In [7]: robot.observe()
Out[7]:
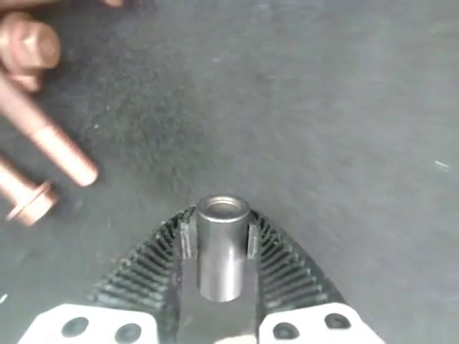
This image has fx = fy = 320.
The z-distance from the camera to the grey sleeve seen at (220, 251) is 11.5 cm.
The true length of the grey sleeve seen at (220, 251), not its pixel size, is 4.2 cm.
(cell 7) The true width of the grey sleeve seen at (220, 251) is 1.8 cm.
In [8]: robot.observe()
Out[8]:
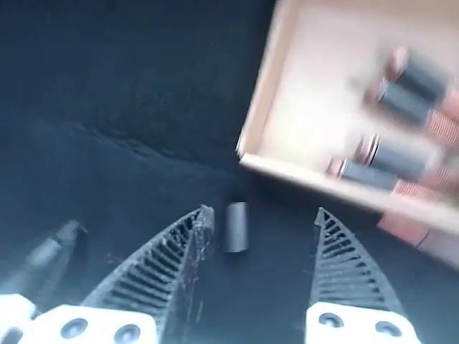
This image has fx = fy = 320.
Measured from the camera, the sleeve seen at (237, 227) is 24.8 cm away.
